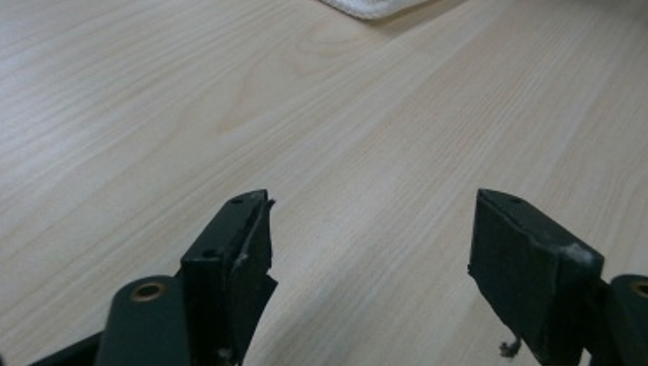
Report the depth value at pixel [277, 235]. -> 15.5 cm.
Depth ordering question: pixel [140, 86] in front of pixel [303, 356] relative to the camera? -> Nope.
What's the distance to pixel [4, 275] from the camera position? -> 14.0 cm.
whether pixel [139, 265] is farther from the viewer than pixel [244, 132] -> Nope.
